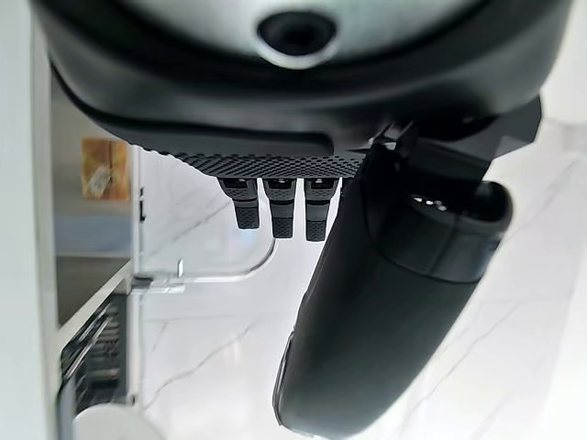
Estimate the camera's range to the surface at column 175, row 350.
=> 29 in
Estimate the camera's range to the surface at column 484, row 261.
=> 2 in
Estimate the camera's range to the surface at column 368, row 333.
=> 3 in
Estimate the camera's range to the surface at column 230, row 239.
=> 29 in
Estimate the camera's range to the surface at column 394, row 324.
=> 3 in
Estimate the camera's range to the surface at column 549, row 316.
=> 42 in
